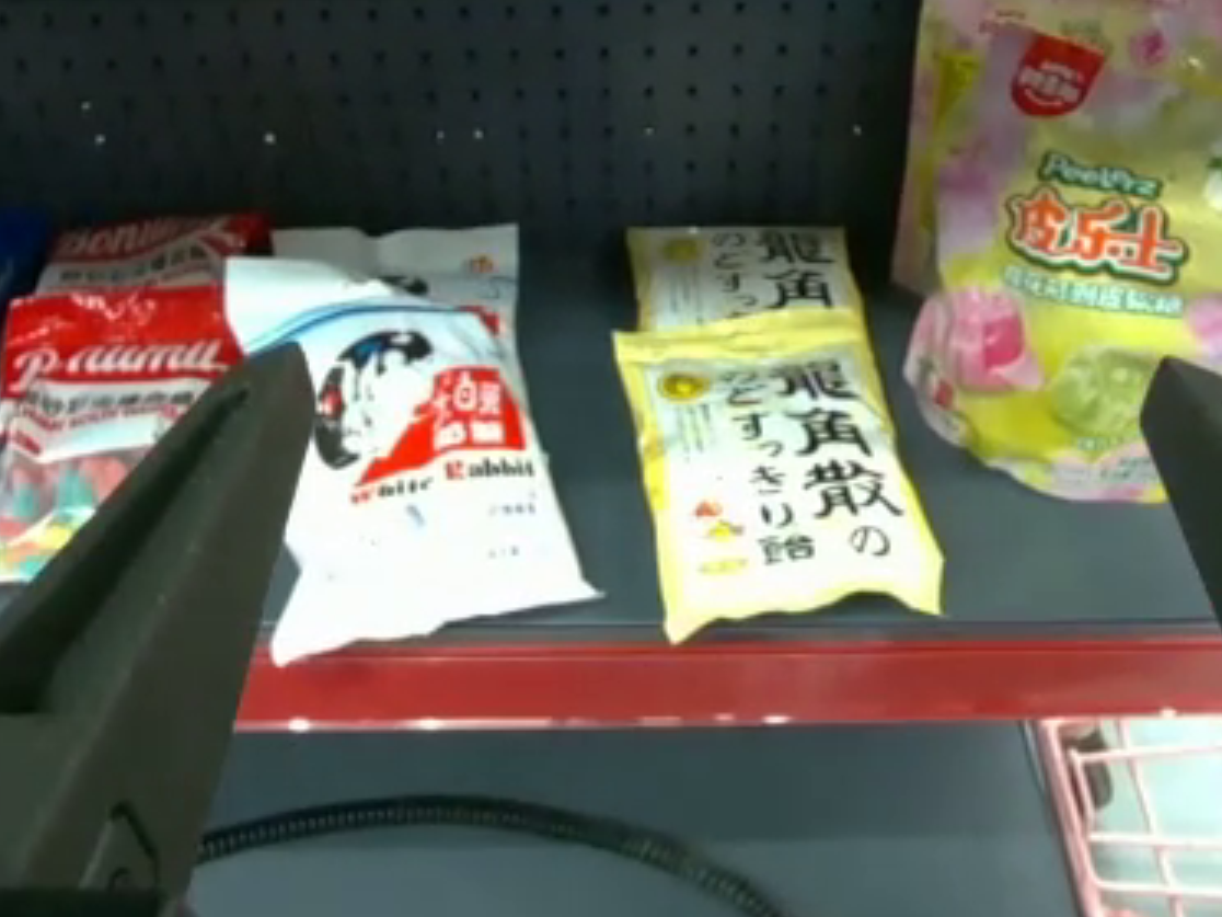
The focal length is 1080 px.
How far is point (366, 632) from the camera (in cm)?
41.8
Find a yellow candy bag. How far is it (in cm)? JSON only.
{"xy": [796, 468], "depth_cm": 48.5}
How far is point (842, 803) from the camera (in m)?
0.760
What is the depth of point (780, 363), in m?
0.536
